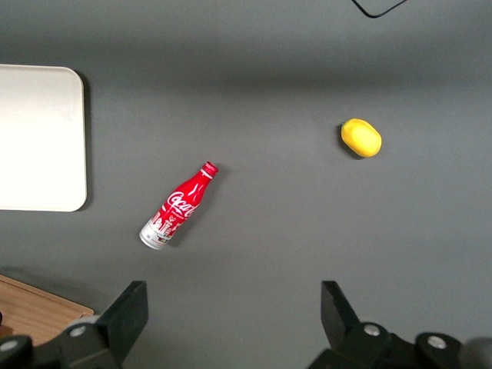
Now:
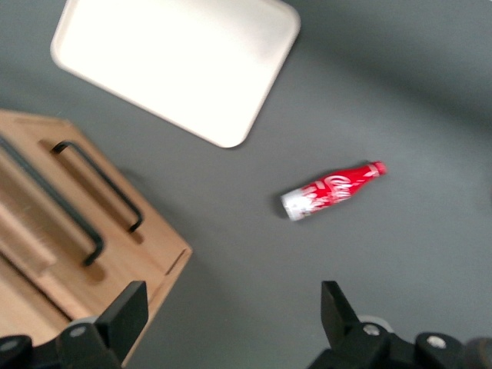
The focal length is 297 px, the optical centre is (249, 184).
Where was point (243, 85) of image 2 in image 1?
[64, 150]
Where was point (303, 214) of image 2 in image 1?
[159, 240]
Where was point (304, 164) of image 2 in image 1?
[151, 192]
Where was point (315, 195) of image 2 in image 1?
[161, 219]
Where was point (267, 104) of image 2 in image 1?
[93, 156]
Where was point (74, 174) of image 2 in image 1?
out of view
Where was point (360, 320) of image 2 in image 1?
on the gripper
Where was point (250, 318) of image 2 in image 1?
[178, 349]
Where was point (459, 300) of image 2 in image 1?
[358, 249]
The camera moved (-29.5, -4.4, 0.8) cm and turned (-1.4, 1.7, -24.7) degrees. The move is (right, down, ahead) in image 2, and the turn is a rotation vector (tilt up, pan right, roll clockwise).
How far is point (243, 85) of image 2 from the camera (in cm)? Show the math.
In image 1: (64, 150)
Lens distortion: small
Corrected for the turn = (64, 150) rotated by (1.4, -1.7, 24.7) degrees = (84, 64)
Disparity in x = 84 − 243 = -159 px
Pixels from centre = 84 − 249 = -165 px
Depth = (focal length × move right − pixels from centre × move ahead) / disparity = (297 × (-29.5) − (-165) × 0.8) / (-159) = (-8761.5 − (-132)) / (-159) = -8629.5 / (-159) = 54.3 cm
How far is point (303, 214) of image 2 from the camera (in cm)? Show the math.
In image 1: (159, 240)
Lens distortion: small
Corrected for the turn = (159, 240) rotated by (1.4, -1.7, 24.7) degrees = (136, 188)
Disparity in x = 136 − 303 = -167 px
Pixels from centre = 136 − 249 = -113 px
Depth = (focal length × move right − pixels from centre × move ahead) / disparity = (297 × (-29.5) − (-113) × 0.8) / (-167) = (-8761.5 − (-90.4)) / (-167) = -8671.1 / (-167) = 51.9 cm
